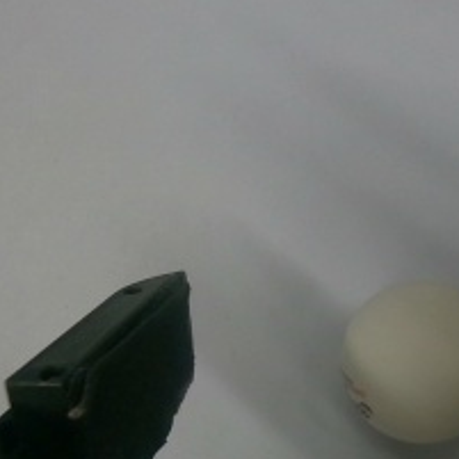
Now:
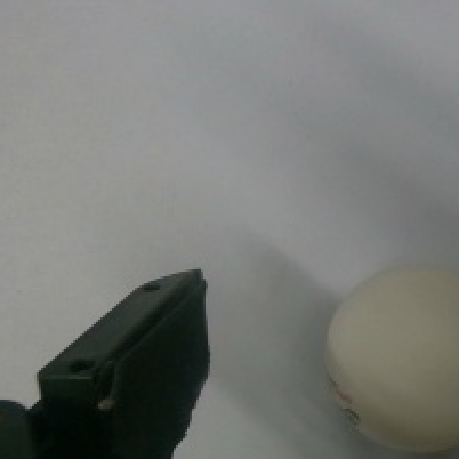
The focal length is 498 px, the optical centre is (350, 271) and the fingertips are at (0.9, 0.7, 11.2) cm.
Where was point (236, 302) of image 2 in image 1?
[247, 307]
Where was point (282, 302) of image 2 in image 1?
[294, 310]
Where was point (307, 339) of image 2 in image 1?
[318, 341]
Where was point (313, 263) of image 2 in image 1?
[324, 277]
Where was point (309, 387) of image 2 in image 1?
[321, 385]
